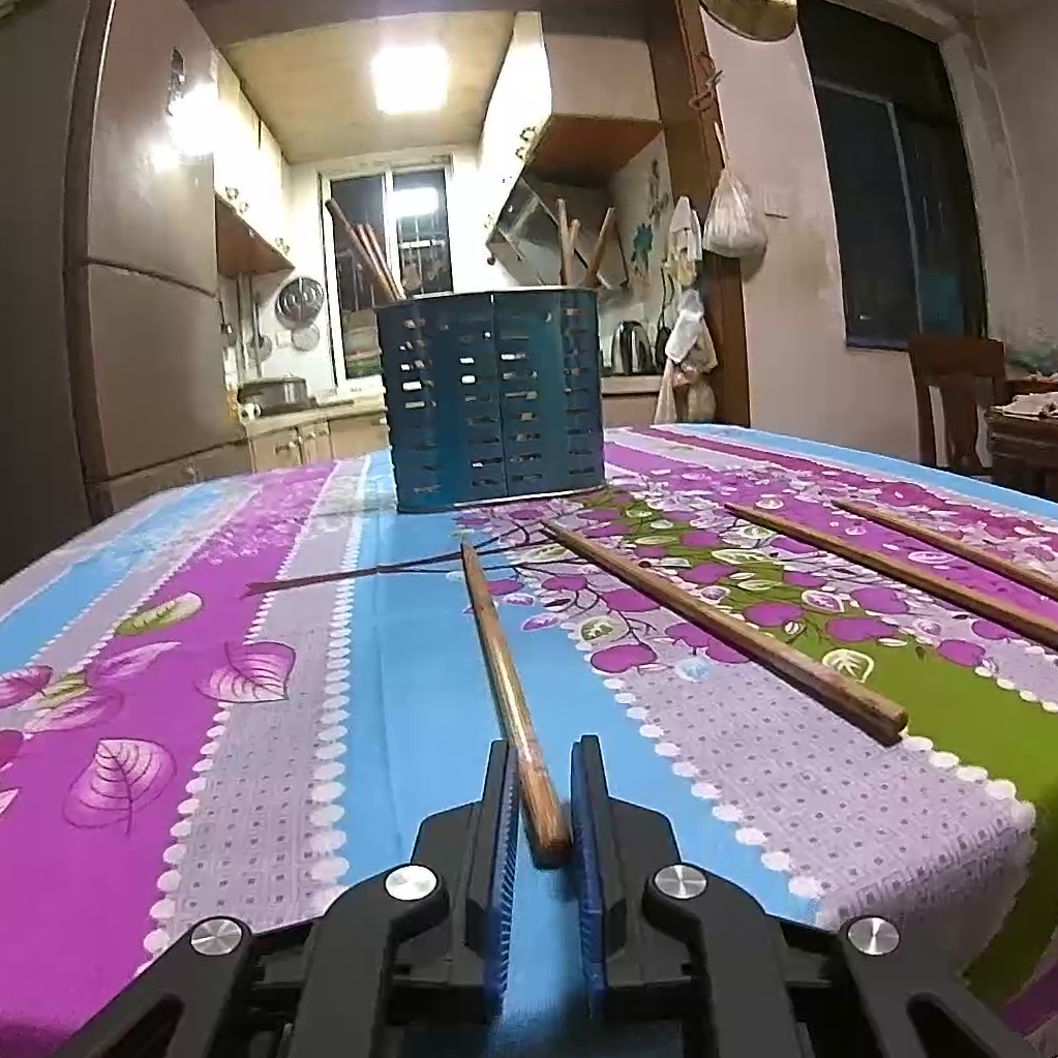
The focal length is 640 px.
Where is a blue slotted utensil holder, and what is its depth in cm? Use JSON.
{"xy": [496, 398], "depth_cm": 39.0}
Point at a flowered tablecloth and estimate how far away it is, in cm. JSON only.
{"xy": [127, 718], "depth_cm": 16.8}
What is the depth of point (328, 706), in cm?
17.2
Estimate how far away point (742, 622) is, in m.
0.196
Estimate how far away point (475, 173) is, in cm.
317.2
